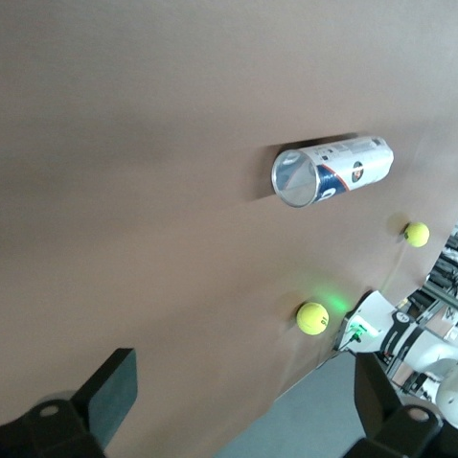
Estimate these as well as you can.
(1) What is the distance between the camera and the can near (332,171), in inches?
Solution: 18.8
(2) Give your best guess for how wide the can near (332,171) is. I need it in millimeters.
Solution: 70
